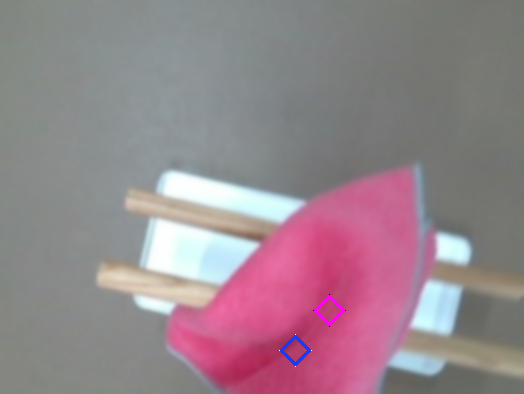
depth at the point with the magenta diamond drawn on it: 27.3cm.
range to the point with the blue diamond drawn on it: 26.9cm.
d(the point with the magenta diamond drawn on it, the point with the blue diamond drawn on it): 2.6cm.
